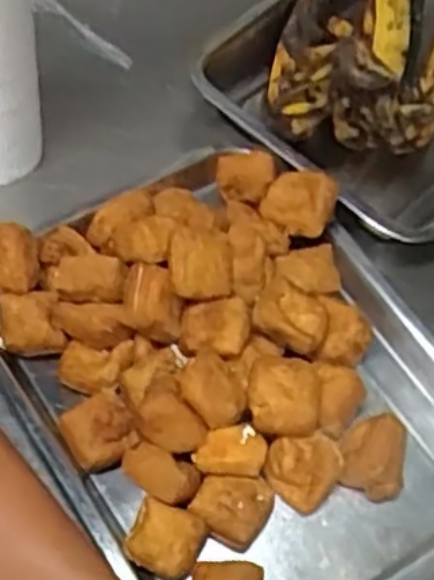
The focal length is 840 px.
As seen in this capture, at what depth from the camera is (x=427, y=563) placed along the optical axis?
1.939 ft

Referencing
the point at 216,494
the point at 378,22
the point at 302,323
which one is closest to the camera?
the point at 216,494

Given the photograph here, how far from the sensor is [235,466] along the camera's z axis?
0.565 metres

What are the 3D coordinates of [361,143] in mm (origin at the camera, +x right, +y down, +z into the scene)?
(120, -121, 751)

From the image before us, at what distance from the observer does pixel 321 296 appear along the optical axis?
0.664 metres

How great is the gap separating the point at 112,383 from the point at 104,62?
36.5cm

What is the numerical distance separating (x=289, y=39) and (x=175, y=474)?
38.2 centimetres

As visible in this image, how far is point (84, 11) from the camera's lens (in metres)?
0.888

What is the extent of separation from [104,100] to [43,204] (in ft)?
0.526

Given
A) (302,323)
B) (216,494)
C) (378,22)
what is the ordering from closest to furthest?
1. (216,494)
2. (302,323)
3. (378,22)

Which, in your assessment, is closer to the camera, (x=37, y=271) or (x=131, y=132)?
(x=37, y=271)

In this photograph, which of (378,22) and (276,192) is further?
(378,22)

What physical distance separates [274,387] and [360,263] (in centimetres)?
17.4

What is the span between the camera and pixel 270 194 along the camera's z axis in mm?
694

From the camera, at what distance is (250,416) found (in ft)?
1.901

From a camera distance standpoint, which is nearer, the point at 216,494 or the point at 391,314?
the point at 216,494

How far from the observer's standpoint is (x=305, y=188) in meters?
0.682

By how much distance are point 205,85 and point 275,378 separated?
0.989 ft

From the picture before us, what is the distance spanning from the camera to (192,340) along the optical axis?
601mm

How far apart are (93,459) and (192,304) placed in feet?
0.434

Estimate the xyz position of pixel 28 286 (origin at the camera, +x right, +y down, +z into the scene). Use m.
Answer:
(-0.144, -0.002, 0.633)

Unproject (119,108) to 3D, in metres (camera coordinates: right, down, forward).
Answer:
(-0.094, -0.169, 0.819)

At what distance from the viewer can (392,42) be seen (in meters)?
0.796
